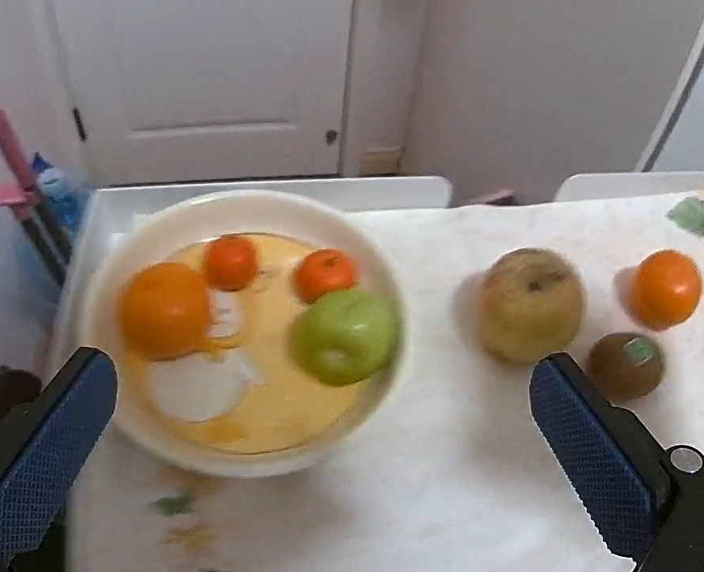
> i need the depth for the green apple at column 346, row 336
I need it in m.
0.256 metres.
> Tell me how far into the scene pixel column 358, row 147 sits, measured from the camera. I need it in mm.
1409 millimetres.
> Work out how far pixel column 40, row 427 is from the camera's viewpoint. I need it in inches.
2.9 inches.
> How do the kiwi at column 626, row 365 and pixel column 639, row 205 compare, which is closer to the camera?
The kiwi at column 626, row 365.
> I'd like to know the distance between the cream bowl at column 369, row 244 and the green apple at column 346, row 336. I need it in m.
0.085 metres.
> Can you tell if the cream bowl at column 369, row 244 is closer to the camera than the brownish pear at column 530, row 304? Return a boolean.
False
